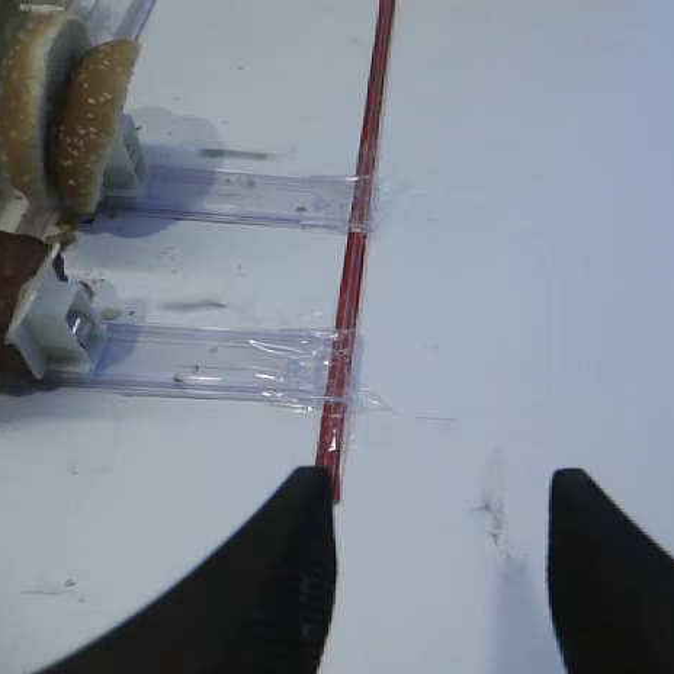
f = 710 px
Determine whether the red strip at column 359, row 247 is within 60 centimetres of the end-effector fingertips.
yes
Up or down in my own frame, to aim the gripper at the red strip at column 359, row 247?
down
